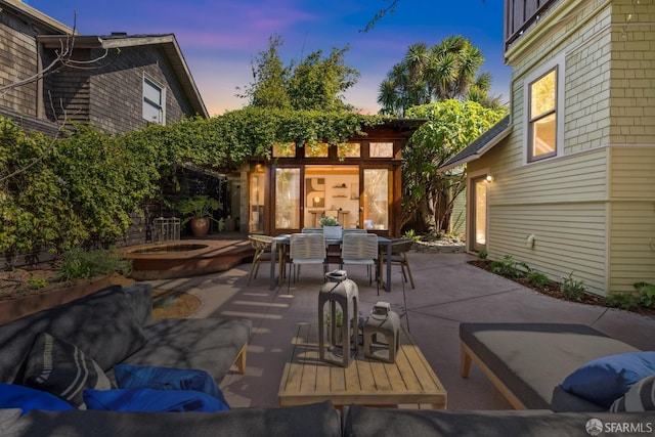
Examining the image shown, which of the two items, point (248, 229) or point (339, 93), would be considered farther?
point (339, 93)

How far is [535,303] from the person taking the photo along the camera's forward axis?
4.25 meters

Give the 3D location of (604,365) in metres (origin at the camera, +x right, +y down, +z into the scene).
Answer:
(1.02, 0.54, 1.19)

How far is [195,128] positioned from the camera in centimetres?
770

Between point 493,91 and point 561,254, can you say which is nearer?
point 561,254

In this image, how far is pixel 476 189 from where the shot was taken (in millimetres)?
8891

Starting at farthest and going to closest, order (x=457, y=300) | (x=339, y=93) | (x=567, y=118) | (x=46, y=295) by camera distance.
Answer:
(x=339, y=93) → (x=567, y=118) → (x=457, y=300) → (x=46, y=295)

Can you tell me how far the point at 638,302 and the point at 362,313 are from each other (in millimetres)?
3622

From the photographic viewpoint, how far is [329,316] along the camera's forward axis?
7.02 ft

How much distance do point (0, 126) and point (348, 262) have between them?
4.84 meters

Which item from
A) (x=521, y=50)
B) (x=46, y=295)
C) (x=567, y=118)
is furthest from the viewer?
(x=521, y=50)

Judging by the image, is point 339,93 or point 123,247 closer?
point 123,247

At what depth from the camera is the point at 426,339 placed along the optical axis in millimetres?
3014

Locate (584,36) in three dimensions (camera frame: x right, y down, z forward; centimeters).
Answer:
(387, -274, 484)

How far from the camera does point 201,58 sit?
13.2 metres

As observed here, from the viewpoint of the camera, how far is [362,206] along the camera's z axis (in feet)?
29.2

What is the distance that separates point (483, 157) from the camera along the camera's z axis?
809 centimetres

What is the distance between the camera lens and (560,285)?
508cm

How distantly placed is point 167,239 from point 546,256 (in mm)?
8673

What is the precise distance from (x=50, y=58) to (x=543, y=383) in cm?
951

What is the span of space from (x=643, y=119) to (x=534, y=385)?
486cm

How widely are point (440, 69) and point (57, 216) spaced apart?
46.8 feet

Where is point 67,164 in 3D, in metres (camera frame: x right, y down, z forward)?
(-3.95, -0.82, 4.88)
